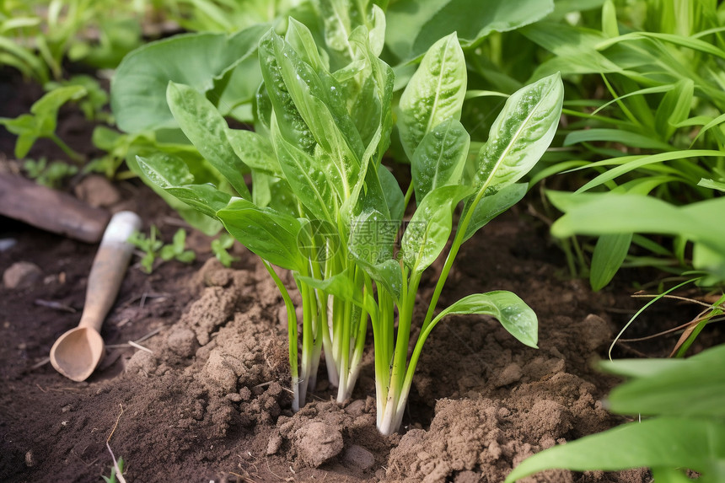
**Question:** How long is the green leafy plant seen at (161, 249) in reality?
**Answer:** 62 mm

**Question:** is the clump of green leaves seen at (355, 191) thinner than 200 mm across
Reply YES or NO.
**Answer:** NO

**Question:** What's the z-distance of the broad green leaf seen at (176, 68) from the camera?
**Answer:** 694 mm

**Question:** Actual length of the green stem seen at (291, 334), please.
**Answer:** 112 mm

